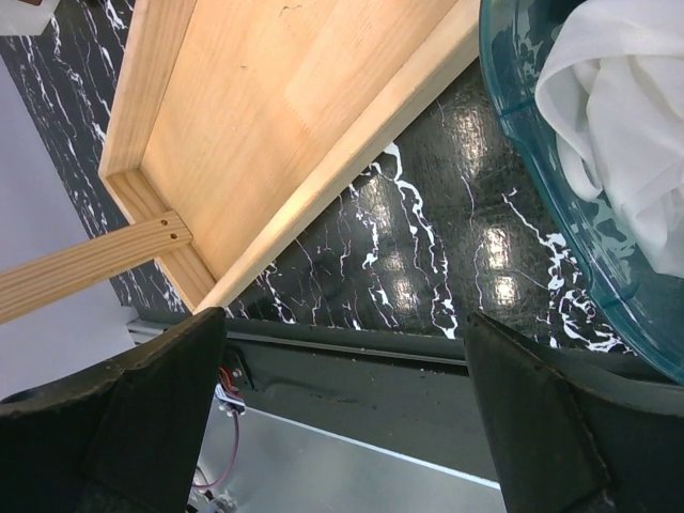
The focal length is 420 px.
Q1. What is the depth gap between the gripper fingertips and the basin @ <556, 214>, along the approach direction only (inches)?
A1. Around 2.3 inches forward.

Q2. Gripper needs to go left or right to reach the basin @ <556, 214>?
A2. Right for the basin @ <556, 214>.

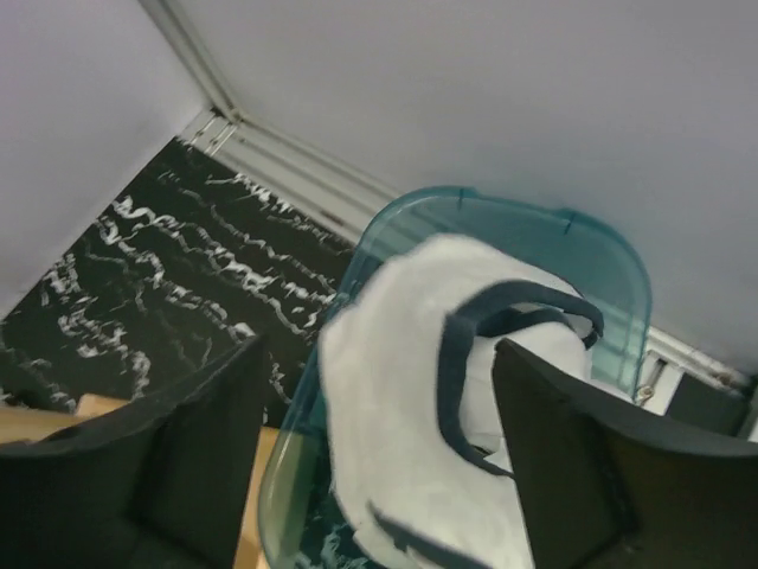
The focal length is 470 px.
Q3. What is the depth gap between the gripper fingertips and the teal bin @ <593, 256>, along the approach direction only (inches)?
A3. Around 7.8 inches forward.

Q4. Gripper needs to go left or right to reach the teal bin @ <593, 256>?
A4. Right for the teal bin @ <593, 256>.

